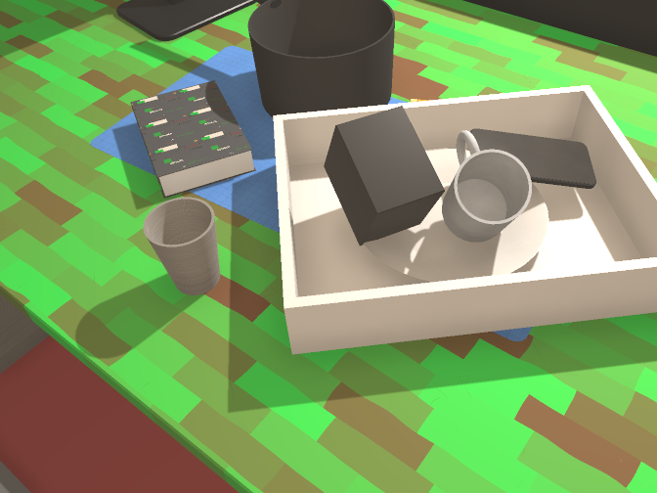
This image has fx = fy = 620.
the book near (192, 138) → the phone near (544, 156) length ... 44 centimetres
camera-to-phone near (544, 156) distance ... 73 centimetres
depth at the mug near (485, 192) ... 70 centimetres
